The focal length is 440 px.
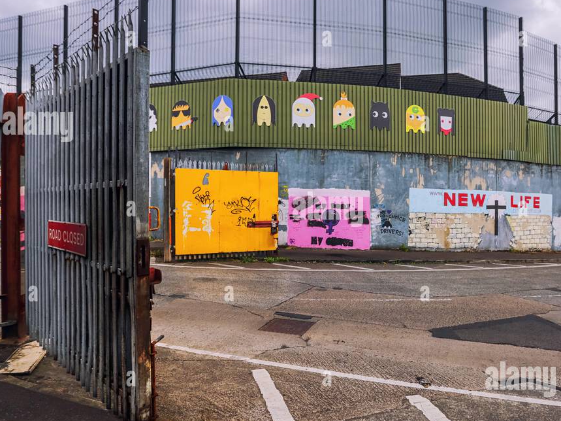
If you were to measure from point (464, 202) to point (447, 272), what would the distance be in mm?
7556

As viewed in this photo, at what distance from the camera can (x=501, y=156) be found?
823 inches

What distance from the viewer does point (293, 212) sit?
18.8 meters

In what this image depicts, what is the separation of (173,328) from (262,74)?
596 inches

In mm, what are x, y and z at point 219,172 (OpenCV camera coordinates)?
(-1958, -1215, 14960)

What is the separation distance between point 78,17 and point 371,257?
19.5 m

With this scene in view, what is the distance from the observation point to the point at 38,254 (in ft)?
17.8

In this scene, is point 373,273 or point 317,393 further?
point 373,273

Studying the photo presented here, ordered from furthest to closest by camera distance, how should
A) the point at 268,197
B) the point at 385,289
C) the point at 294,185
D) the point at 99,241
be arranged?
the point at 294,185 → the point at 268,197 → the point at 385,289 → the point at 99,241

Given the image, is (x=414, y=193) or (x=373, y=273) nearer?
(x=373, y=273)

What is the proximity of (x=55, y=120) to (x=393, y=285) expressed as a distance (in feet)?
28.4

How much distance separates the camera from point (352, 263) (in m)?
15.6

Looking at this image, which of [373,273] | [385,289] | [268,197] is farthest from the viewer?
[268,197]

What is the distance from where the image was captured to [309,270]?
13.5 meters

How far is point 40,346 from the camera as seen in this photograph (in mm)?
5419

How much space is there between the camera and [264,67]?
19.8m

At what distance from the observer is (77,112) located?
14.8ft

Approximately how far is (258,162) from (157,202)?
4.60 meters

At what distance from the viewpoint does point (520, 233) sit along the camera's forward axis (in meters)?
21.0

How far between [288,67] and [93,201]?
17.3 m

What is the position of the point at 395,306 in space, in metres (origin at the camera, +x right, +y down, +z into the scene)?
(2.34, 1.95, 8.60)

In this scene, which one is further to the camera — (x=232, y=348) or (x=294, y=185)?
(x=294, y=185)

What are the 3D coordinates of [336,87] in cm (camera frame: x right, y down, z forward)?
(252, -541, 1975)
